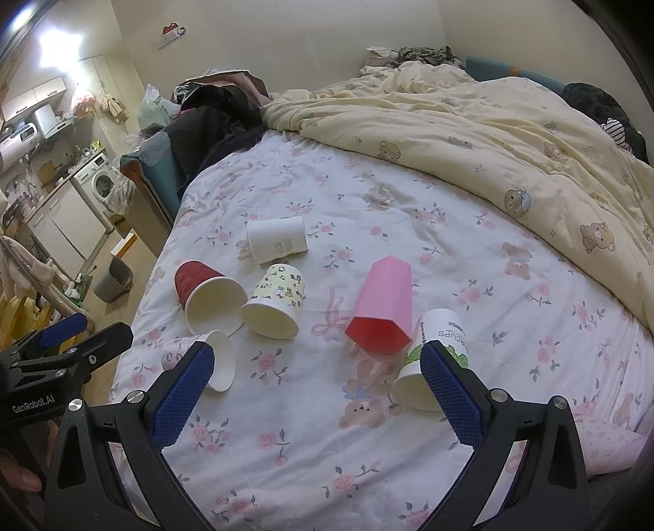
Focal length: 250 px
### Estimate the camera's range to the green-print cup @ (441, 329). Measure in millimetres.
202

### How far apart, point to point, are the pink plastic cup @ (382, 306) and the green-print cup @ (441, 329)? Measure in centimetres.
6.1

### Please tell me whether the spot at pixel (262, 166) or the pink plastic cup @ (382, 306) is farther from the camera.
spot at pixel (262, 166)

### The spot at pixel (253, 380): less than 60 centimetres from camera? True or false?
true

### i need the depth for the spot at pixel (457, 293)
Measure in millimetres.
279

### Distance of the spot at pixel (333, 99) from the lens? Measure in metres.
0.714

